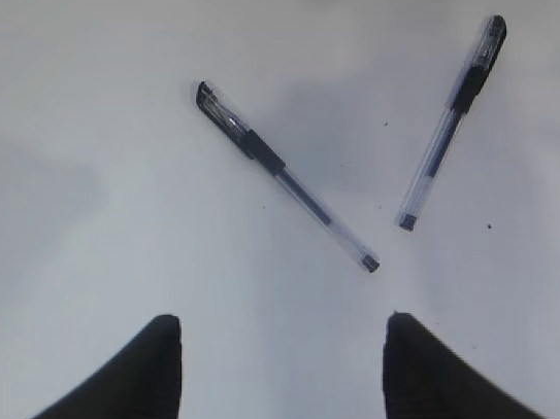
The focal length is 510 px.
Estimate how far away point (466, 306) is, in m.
0.322
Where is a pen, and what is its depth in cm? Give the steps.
Location: (250, 143)
Edges: (198, 90), (374, 271)
Apparent span = sqrt((374 - 198)^2 + (271 - 90)^2) = 252 px
Real span ≈ 15.1 cm
Distance from the camera = focal length * real span / apparent span = 510 * 15.1 / 252 = 30.6 cm
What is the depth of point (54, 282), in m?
0.284
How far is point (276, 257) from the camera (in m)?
0.304
